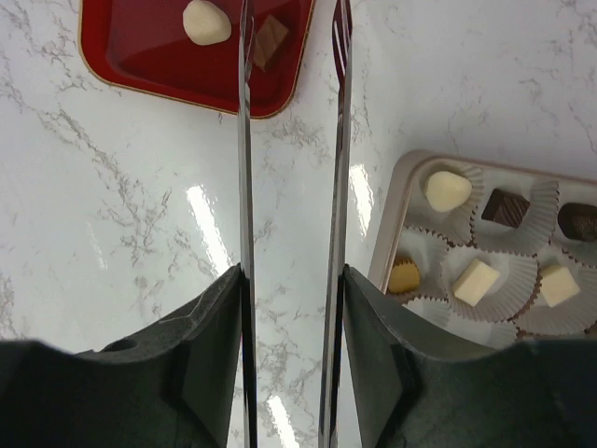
I need the approach-axis distance from the fingertips to the brown chocolate seen at (506,207). (in mm)
113 mm.
How far must I translate sideways so my jaws align with the brown chocolate seen at (506,207), in mm?
Right 168 mm.
lateral delta fingertips to the red tray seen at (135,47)
(in mm)
Left 125 mm.
Compute the distance along the gripper's forward axis from the finger tips to the red tray. (in mm)
213 mm.
